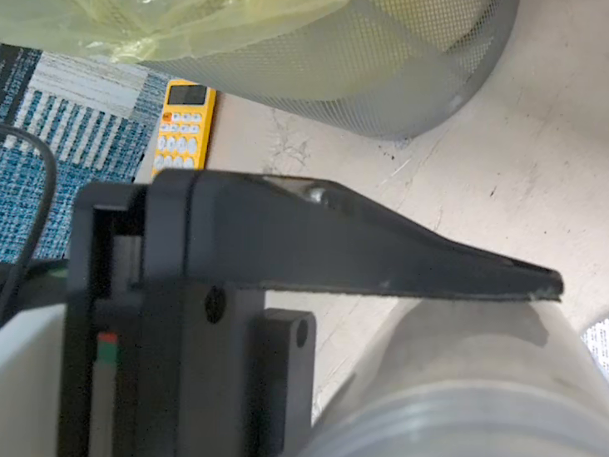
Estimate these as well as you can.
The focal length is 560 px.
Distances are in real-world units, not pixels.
Straight-line distance, the spot at (x=268, y=400) to the spot at (x=251, y=447): 1.3 centimetres.
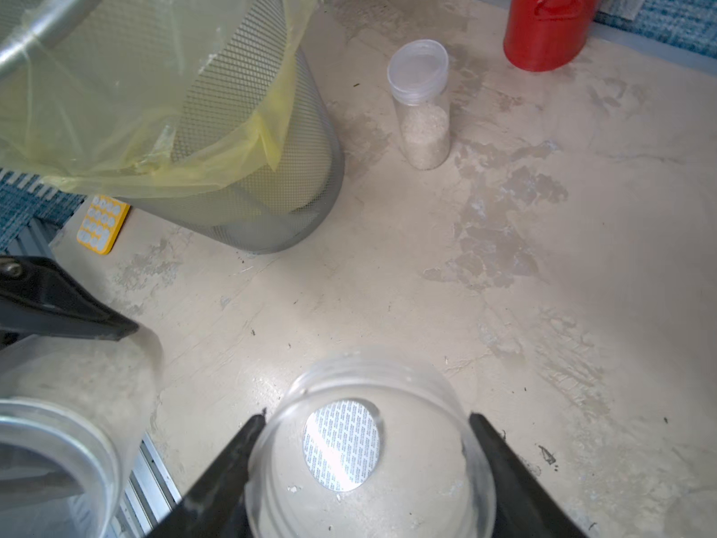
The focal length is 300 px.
Straight-line distance, the spot at (x=154, y=87) to the spot at (x=650, y=117): 45.2 centimetres.
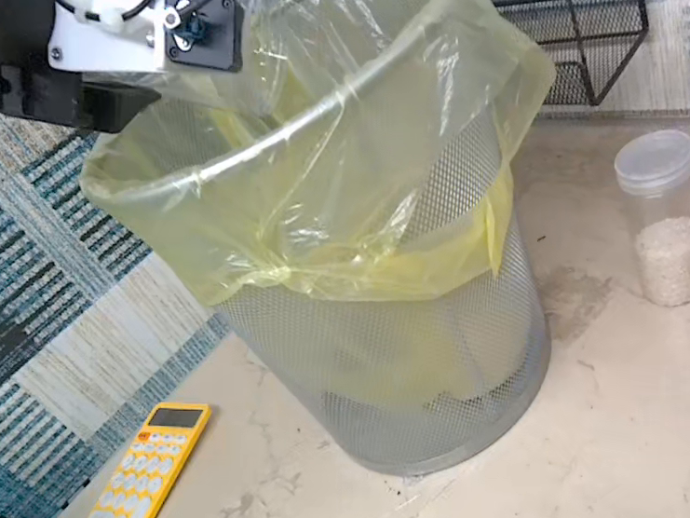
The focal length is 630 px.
Straight-line distance, the spot at (x=153, y=48) to the spot at (x=668, y=482): 38.2 centimetres.
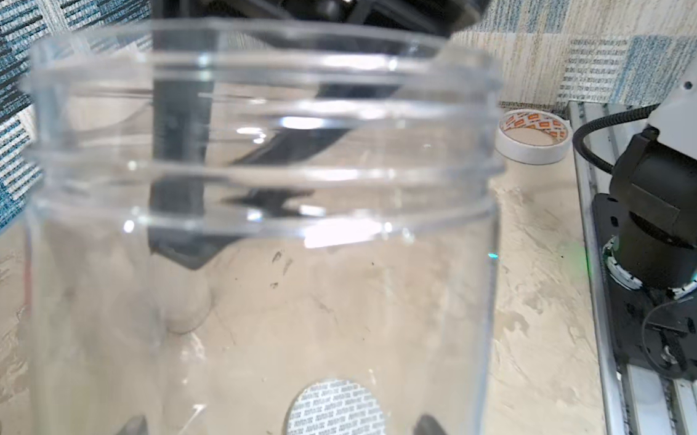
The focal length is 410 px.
Straight-line distance, the small jar near (x=264, y=331) to the spot at (x=370, y=423): 2.3 centimetres.
